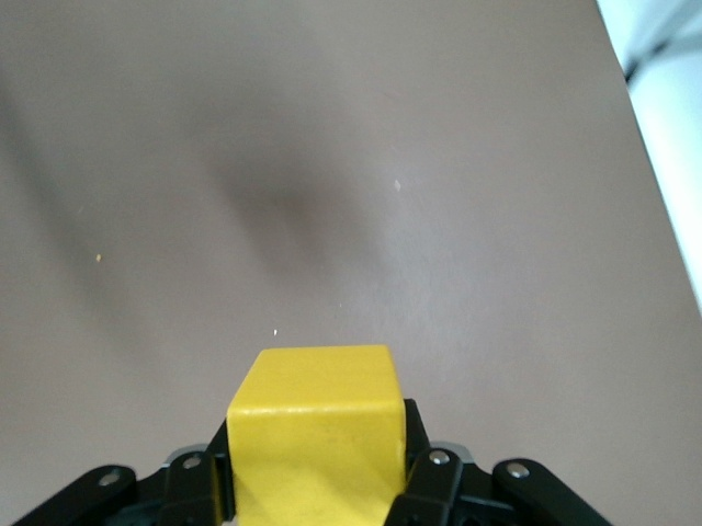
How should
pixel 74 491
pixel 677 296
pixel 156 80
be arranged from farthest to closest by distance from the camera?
pixel 677 296 > pixel 156 80 > pixel 74 491

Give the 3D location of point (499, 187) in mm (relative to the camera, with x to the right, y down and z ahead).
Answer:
(126, -67, 366)

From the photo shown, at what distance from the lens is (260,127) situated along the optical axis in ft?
1.176

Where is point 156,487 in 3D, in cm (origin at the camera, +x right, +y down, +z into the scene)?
(-5.2, 5.8, 11.0)

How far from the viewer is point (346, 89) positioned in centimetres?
35.4

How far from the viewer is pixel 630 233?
14.66 inches

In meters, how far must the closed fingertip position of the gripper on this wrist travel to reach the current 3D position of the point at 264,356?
0.035

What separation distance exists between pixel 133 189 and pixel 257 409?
307 mm

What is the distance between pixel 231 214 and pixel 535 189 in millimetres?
264

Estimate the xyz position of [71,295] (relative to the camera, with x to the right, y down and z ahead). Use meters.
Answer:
(-0.253, 0.027, 0.377)

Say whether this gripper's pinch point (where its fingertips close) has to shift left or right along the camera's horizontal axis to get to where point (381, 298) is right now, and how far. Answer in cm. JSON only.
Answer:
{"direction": "right", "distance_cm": 3.5}

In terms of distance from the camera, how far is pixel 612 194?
1.207 feet

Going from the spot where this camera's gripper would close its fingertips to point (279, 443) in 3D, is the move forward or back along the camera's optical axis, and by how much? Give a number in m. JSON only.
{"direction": "back", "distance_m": 0.036}

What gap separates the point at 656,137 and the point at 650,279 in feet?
0.411

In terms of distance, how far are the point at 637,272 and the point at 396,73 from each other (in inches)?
10.86

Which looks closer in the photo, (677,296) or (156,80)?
(156,80)

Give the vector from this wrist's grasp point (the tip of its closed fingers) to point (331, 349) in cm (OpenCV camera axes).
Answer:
(0.2, -2.4, 1.5)

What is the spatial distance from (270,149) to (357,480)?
29.2 centimetres

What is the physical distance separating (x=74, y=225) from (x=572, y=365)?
0.464 meters

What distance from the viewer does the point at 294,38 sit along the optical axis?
34.9cm

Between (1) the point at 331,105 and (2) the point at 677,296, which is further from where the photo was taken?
(2) the point at 677,296

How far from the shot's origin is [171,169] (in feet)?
1.190

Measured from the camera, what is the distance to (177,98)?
355 millimetres

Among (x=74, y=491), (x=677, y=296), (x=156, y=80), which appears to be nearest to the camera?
(x=74, y=491)

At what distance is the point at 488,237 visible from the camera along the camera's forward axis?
372 millimetres

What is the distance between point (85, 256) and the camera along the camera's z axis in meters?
0.373
